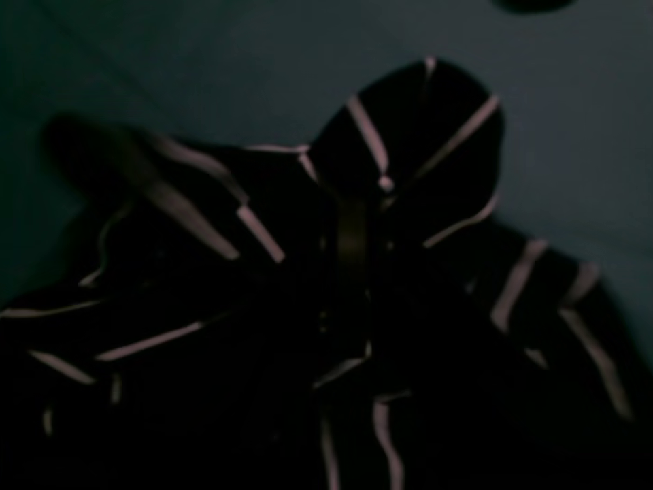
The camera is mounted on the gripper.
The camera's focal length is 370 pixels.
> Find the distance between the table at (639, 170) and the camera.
approximately 18.2 centimeters
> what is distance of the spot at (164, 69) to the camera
approximately 16.7 centimeters
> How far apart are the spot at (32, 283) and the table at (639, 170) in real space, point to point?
approximately 28.3 centimeters
